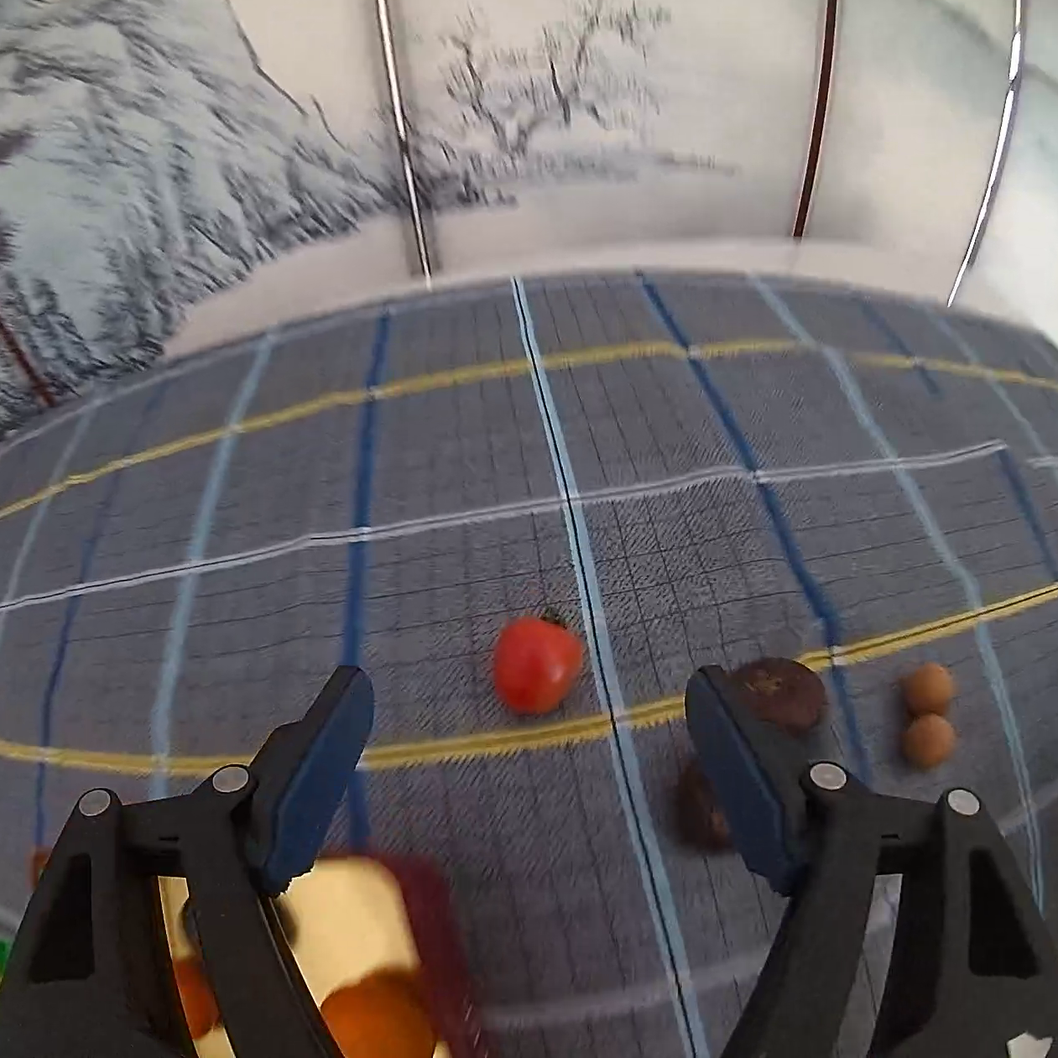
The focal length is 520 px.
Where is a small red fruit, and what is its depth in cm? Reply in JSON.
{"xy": [535, 664], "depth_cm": 17.5}
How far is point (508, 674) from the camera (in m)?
0.176
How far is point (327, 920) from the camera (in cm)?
14.2
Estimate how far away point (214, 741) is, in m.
0.184
